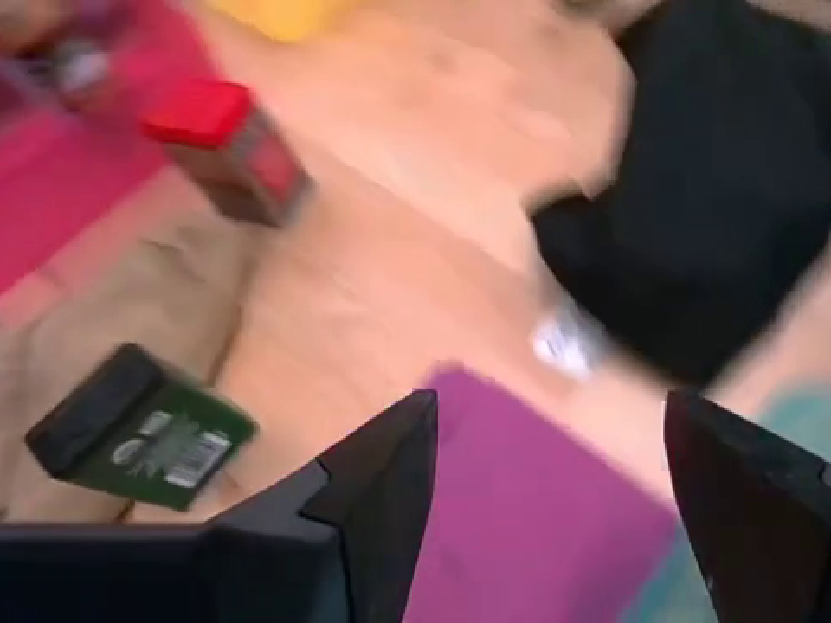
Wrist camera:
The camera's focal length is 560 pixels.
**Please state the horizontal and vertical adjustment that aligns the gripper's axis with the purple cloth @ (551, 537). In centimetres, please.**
right by 1.0cm, down by 10.5cm

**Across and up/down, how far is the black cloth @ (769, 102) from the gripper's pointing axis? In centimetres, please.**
right by 14.2cm, up by 5.7cm

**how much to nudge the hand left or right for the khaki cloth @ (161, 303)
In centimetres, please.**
left by 20.4cm

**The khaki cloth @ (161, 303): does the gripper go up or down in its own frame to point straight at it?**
down

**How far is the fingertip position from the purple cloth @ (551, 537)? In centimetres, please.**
13.4cm

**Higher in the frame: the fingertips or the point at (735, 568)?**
the fingertips

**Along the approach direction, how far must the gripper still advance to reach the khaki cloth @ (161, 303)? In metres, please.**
0.204m

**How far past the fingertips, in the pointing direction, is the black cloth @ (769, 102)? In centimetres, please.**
24.3cm

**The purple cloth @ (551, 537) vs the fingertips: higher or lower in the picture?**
lower

